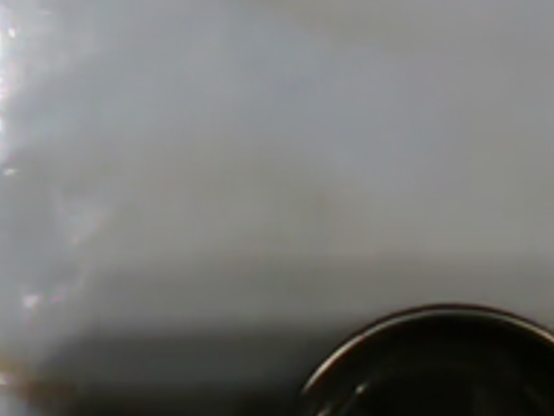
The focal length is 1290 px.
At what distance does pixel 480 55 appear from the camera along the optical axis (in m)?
0.228

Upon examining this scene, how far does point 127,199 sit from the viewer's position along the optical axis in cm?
21.6

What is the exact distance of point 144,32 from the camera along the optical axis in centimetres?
21.7

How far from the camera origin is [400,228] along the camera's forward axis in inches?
8.88

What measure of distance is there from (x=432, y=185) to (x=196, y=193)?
4.1 centimetres

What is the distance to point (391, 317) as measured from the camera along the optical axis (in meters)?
0.214

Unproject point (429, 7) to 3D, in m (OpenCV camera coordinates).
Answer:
(0.026, -0.034, 0.226)

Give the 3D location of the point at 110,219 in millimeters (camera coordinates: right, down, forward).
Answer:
(-28, 2, 216)

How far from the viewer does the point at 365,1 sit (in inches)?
8.83

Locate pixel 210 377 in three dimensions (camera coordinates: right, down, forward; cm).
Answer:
(-1.1, 2.8, 21.9)

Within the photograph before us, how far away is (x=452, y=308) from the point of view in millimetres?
215

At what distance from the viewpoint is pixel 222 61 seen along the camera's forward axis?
0.219 metres

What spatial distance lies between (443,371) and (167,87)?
0.211 ft

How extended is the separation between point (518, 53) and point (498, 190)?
2.4 cm

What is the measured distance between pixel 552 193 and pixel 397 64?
0.114 feet

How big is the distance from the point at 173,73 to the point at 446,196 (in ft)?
0.168

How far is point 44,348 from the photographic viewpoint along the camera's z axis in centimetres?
21.3

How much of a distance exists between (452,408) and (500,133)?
0.049m
